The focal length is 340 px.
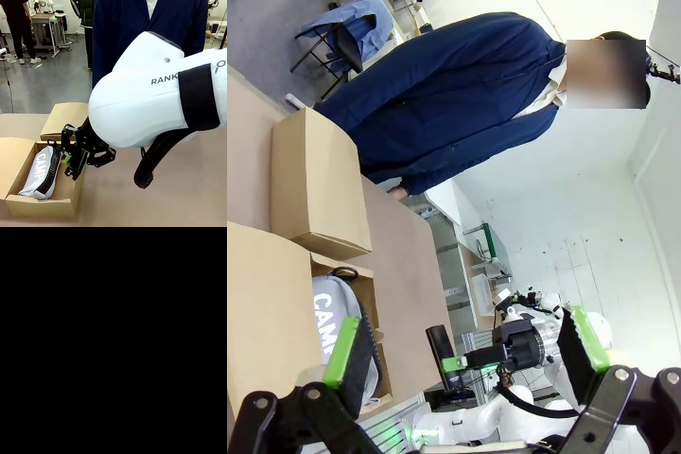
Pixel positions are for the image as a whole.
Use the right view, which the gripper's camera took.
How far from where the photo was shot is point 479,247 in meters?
2.737

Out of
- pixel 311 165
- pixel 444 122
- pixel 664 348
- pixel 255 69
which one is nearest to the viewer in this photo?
pixel 311 165

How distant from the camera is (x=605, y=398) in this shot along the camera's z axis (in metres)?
0.078

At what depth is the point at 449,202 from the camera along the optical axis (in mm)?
1907

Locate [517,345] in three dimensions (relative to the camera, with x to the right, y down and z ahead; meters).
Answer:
(0.113, 0.211, 0.580)

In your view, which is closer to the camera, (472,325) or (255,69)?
(255,69)

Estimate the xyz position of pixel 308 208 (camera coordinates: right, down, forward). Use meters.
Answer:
(-0.218, -0.028, 0.485)

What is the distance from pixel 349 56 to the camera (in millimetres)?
2025

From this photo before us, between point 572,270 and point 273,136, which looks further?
point 572,270

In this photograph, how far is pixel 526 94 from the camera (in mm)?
836

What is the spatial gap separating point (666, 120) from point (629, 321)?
205.8 cm

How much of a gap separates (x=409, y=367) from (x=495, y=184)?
295.1 cm

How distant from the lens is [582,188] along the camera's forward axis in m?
3.773

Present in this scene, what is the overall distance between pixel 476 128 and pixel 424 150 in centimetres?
15.5

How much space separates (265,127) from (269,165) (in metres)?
0.079

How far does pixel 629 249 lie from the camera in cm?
344.2

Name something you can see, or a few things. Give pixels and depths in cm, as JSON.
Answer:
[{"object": "box", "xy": [255, 303], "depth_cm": 31.2}]

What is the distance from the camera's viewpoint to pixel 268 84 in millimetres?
1639
